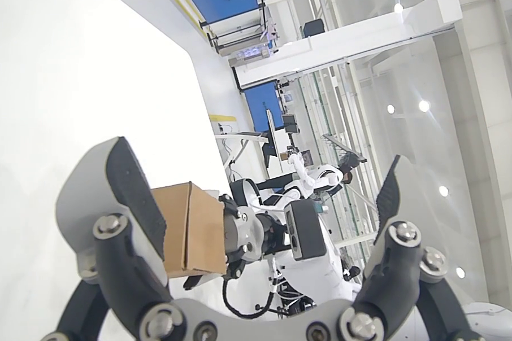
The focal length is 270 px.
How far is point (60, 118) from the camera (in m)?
0.238
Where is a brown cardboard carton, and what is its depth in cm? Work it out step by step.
Location: (194, 249)
Edges: (185, 183), (199, 274)
Apparent span = √((199 − 185)² + (274 − 183)²) = 92 px
Physical span ≈ 8.1 cm
Depth = focal length × physical span ÷ apparent span = 270 × 8.1 ÷ 92 = 23.8 cm
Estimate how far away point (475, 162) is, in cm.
438.0
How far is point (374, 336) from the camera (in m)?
0.055
